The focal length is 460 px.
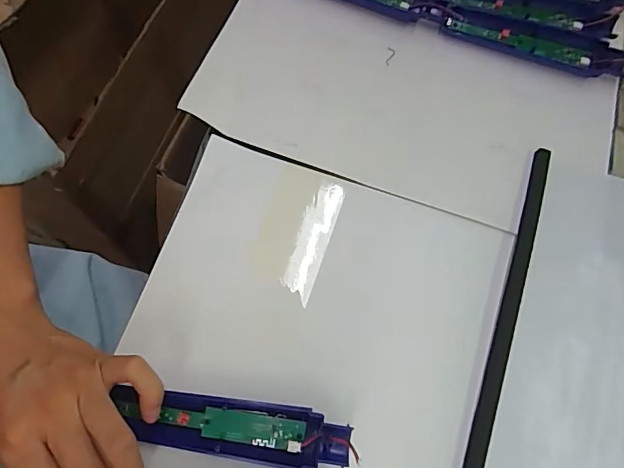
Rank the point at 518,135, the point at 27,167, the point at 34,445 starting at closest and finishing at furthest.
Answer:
the point at 34,445 → the point at 27,167 → the point at 518,135

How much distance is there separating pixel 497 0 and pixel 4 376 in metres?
0.521

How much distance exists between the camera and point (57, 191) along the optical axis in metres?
0.665

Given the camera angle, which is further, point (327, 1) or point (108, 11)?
point (108, 11)

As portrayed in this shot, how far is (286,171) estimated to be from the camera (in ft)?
1.277

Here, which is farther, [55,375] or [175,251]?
[175,251]

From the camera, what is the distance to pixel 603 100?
0.433m

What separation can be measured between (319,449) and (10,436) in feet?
0.584

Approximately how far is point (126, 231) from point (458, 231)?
1.996 feet

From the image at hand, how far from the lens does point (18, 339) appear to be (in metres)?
0.264

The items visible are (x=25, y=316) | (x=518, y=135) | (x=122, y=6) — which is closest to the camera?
(x=25, y=316)

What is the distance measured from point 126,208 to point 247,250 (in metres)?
0.509

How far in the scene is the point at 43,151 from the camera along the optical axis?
1.125 feet

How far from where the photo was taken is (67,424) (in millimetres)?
241

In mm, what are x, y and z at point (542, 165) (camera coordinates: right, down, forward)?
(201, -59, 407)

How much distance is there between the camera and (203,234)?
0.364 metres

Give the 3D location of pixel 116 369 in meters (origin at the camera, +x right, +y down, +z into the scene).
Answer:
(-0.118, 0.082, 0.267)

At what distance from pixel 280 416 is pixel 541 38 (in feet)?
1.395

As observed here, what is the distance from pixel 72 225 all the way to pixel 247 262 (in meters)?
0.462

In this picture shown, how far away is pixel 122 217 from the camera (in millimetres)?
788

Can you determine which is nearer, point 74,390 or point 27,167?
point 74,390

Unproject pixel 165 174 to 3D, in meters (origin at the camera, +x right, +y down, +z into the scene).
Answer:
(-0.231, -0.093, 0.712)

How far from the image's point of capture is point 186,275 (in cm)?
35.2
